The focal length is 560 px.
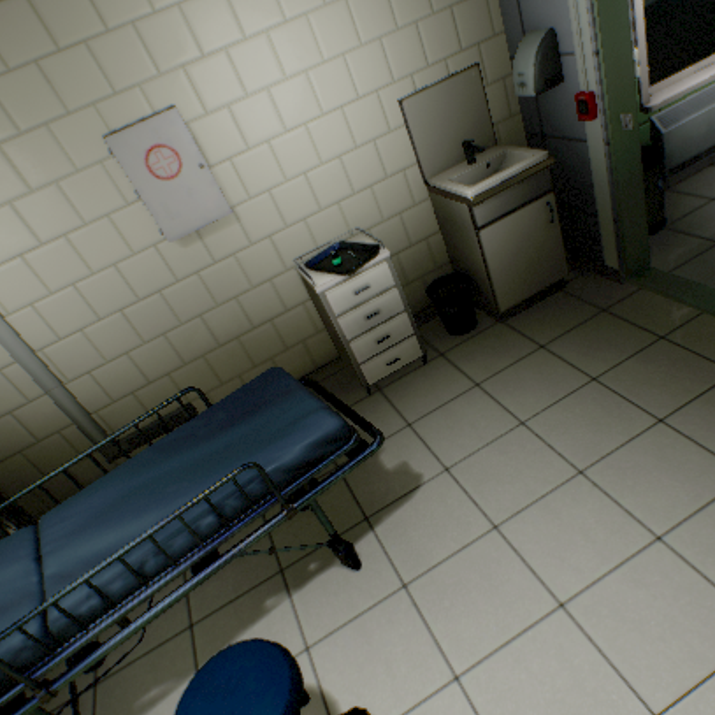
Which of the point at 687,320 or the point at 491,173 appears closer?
the point at 687,320

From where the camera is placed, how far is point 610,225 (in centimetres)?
358

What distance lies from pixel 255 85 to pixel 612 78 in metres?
2.00

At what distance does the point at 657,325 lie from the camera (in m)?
3.25

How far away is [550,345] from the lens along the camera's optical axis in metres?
3.50

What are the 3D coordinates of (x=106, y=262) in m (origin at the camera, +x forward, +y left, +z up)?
(3.48, 1.43, 0.54)

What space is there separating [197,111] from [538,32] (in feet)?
6.63

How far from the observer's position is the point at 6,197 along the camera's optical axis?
3.22 meters

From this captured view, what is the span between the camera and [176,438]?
2.67 metres

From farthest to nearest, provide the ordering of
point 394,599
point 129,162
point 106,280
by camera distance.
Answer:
1. point 106,280
2. point 129,162
3. point 394,599

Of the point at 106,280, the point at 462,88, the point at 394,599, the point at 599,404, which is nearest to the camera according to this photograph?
the point at 394,599

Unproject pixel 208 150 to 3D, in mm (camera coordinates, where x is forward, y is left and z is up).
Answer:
(3427, 833, 1175)

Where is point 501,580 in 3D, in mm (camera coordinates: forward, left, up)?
(2310, -626, -964)

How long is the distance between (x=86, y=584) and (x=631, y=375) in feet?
8.97

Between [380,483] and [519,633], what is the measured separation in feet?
3.87

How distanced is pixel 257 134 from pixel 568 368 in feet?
7.53

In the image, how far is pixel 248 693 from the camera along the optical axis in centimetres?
173

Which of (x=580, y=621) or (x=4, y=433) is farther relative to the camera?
(x=4, y=433)

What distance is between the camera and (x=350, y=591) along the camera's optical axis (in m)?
2.59

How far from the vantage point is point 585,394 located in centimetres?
302

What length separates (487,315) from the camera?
408 centimetres

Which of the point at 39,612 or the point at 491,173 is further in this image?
the point at 491,173

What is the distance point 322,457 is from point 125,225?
79.2 inches
